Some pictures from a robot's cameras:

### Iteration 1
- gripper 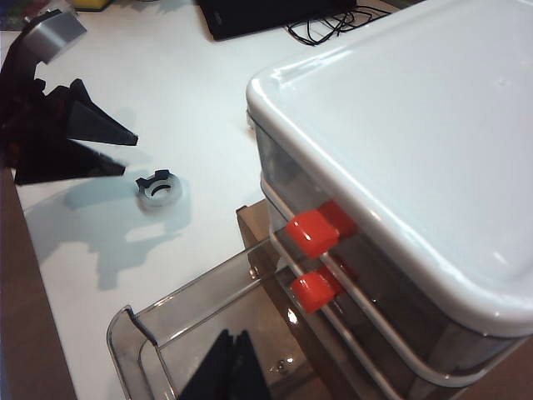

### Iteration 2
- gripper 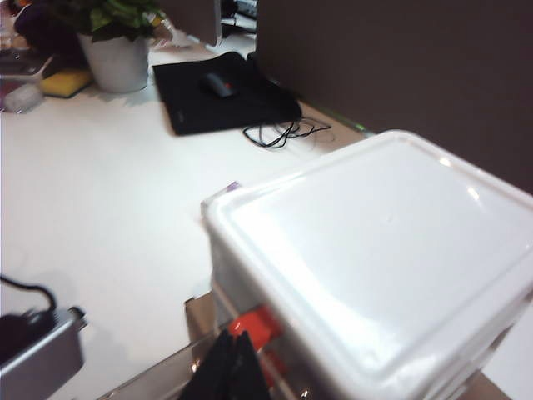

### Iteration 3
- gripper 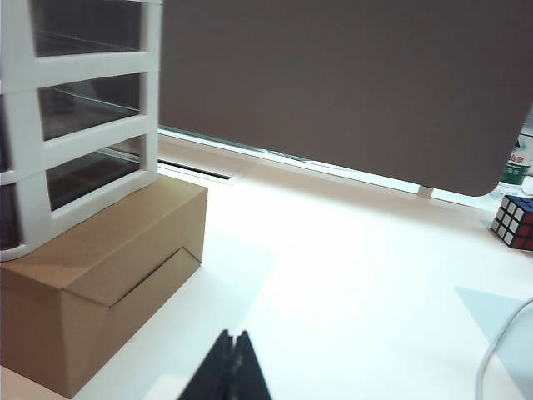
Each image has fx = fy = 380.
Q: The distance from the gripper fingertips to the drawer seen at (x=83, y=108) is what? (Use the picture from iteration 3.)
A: 233mm.
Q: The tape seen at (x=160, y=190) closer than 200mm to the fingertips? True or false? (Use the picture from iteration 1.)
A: False.
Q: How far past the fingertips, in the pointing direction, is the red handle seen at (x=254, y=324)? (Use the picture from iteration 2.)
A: 59mm.
